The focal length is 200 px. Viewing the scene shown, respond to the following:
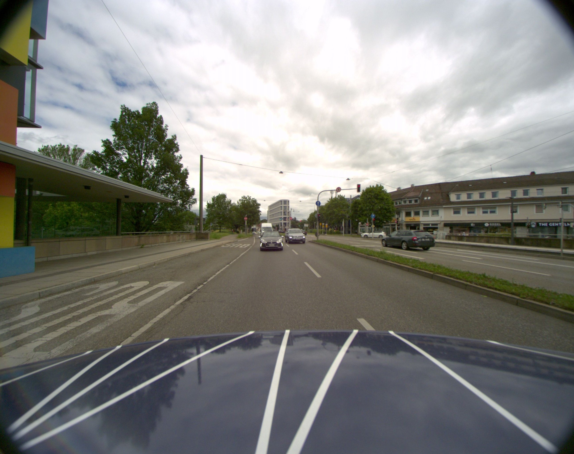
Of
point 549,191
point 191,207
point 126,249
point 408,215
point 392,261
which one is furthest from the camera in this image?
point 408,215

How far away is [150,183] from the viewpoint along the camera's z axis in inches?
768

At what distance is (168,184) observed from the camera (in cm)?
2106

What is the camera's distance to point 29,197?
747 cm

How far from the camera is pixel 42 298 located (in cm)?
449

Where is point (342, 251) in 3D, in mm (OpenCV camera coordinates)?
(3633, 1470, 13428)

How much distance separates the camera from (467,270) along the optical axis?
835cm

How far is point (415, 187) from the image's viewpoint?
49.3 metres

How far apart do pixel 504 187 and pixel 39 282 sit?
5819cm

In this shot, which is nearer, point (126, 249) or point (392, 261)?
point (392, 261)

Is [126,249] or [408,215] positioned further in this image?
[408,215]

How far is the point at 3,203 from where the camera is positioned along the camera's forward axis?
6.19 meters

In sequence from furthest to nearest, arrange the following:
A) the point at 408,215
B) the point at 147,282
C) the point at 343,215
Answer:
the point at 343,215 → the point at 408,215 → the point at 147,282

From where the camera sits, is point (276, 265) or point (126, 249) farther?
point (126, 249)

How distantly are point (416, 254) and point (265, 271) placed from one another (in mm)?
11140

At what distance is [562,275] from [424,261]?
4.27 meters

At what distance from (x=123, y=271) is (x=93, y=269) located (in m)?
1.17

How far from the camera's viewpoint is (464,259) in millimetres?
11380

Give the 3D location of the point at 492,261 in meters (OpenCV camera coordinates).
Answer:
(10.78, 1.71, 10.62)

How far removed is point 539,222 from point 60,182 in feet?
193

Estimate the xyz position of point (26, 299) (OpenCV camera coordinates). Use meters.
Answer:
(-5.58, 1.50, 4.29)

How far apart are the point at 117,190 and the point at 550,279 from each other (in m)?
17.1

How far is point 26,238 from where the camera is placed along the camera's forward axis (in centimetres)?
769
